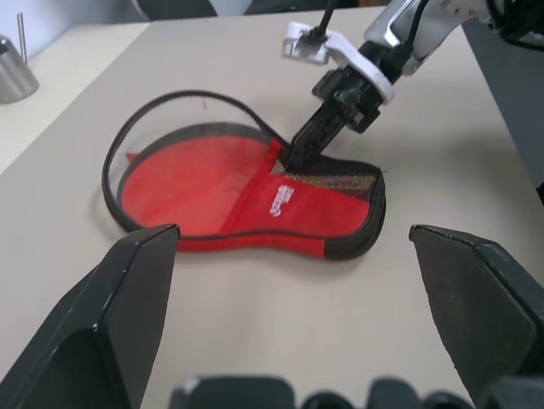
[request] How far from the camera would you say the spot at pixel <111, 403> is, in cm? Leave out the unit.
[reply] 6.4
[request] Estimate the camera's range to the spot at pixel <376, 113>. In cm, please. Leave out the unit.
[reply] 31.8
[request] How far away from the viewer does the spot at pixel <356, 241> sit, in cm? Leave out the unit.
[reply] 27.4
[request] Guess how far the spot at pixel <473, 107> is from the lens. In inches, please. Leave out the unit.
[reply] 15.5
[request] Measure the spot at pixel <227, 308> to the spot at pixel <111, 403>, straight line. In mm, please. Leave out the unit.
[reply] 202
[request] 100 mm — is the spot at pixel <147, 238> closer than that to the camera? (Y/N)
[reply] Y
